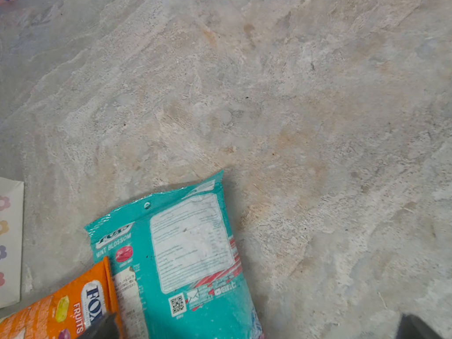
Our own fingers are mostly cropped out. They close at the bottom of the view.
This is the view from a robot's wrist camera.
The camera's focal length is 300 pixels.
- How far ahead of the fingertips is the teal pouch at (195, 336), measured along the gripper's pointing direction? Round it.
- 7 centimetres
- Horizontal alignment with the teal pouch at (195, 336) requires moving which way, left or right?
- left
